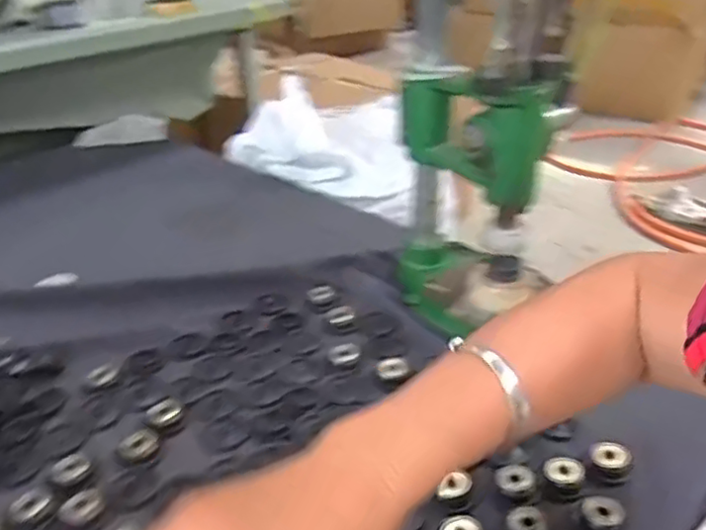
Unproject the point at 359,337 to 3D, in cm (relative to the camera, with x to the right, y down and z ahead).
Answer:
(0.6, 6.7, 59.3)

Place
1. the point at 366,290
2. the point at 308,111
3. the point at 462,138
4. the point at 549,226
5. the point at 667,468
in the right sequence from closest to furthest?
the point at 667,468, the point at 462,138, the point at 366,290, the point at 308,111, the point at 549,226

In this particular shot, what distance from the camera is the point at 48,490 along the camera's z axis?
0.439 m

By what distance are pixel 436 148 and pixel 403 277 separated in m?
0.142

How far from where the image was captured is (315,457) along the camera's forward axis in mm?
282

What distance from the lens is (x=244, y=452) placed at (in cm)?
47.0

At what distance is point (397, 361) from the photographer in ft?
1.783

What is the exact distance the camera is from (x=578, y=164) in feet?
7.214

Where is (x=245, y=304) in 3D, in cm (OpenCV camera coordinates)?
(-10.6, 3.9, 64.5)

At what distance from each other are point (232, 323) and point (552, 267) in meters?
1.231

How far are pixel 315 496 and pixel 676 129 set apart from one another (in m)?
2.638

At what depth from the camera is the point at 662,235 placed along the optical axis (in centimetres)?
179.3

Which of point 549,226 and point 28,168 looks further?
point 549,226

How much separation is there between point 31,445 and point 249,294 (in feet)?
0.808

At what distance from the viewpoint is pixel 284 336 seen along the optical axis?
597 millimetres

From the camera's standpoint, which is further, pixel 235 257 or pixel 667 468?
pixel 235 257

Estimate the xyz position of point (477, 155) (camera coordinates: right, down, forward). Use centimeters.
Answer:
(10.1, -8.8, 52.5)

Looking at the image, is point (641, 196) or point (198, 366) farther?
point (641, 196)

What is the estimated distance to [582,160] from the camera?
7.345 ft

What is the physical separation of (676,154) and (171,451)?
7.586 feet

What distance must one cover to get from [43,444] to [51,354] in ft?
0.284

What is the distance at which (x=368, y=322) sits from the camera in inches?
23.83

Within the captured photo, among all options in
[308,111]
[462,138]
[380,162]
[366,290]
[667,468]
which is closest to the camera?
[667,468]
